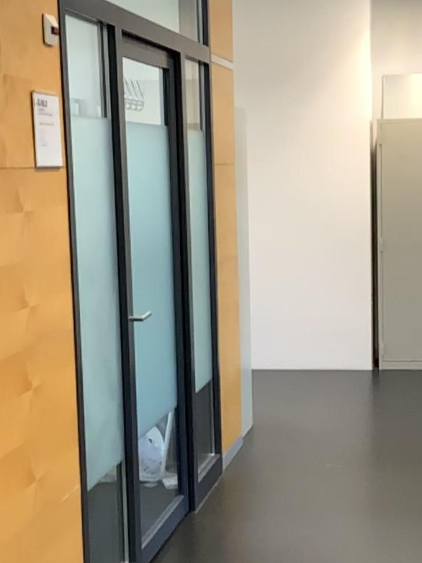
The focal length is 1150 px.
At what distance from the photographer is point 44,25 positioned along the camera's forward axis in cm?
336

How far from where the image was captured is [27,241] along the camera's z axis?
3.25m

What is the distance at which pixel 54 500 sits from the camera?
3403mm

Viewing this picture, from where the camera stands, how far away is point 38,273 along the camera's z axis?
333 centimetres
